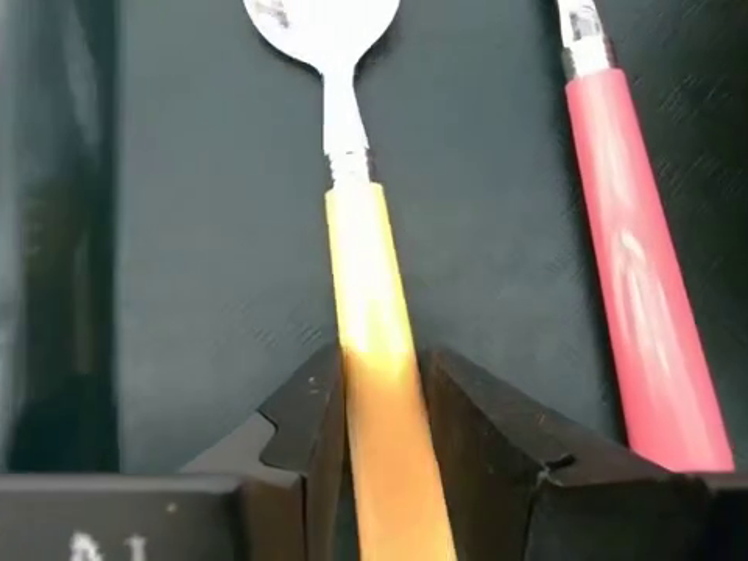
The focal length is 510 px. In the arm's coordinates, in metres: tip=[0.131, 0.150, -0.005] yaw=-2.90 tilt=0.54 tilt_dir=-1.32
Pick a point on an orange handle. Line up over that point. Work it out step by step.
Orange handle: at (404, 529)
Spot straight below the gripper: (384, 373)
Offset right in the picture ≈ 0.003 m
Offset up in the picture ≈ -0.031 m
Picture right, in the arm's axes = (cos(yaw), sin(yaw)) = (cos(-2.90), sin(-2.90)) = (-0.971, -0.239)
Picture up, in the arm's axes = (-sin(yaw), cos(yaw)) = (0.239, -0.971)
Move = offset right · picture right + offset up · picture up = 0.003 · (-0.971, -0.239) + (-0.031) · (0.239, -0.971) = (-0.010, 0.029) m
Goal = tip + move = (0.131, 0.150) + (-0.010, 0.029) = (0.121, 0.179) m
Distance to move = √((-0.010)² + 0.029²) = 0.031 m
Lined up before moving (within 0.02 m)? 0.031 ≥ 0.02, so no
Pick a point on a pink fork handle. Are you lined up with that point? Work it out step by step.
Pink fork handle: at (673, 423)
Spot straight below the gripper: (384, 373)
Offset right in the picture ≈ 0.058 m
Offset up in the picture ≈ -0.010 m
Picture right, in the arm's axes = (cos(yaw), sin(yaw)) = (cos(-2.90), sin(-2.90)) = (-0.971, -0.239)
Picture up, in the arm's axes = (-sin(yaw), cos(yaw)) = (0.239, -0.971)
Move = offset right · picture right + offset up · picture up = 0.058 · (-0.971, -0.239) + (-0.010) · (0.239, -0.971) = (-0.059, -0.004) m
Goal = tip + move = (0.131, 0.150) + (-0.059, -0.004) = (0.072, 0.146) m
Distance to move = √((-0.059)² + (-0.004)²) = 0.059 m
Lined up (within 0.02 m)? 0.059 ≥ 0.02, so no
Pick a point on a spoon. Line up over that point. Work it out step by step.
Spoon: at (324, 31)
Spot straight below the gripper: (384, 373)
Offset right in the picture ≈ -0.013 m
Offset up in the picture ≈ 0.089 m
Picture right, in the arm's axes = (cos(yaw), sin(yaw)) = (cos(-2.90), sin(-2.90)) = (-0.971, -0.239)
Picture up, in the arm's axes = (-sin(yaw), cos(yaw)) = (0.239, -0.971)
Move = offset right · picture right + offset up · picture up = -0.013 · (-0.971, -0.239) + 0.089 · (0.239, -0.971) = (0.034, -0.083) m
Goal = tip + move = (0.131, 0.150) + (0.034, -0.083) = (0.165, 0.067) m
Distance to move = √(0.034² + (-0.083)²) = 0.090 m
Lined up before moving (within 0.02 m)? 0.090 ≥ 0.02, so no
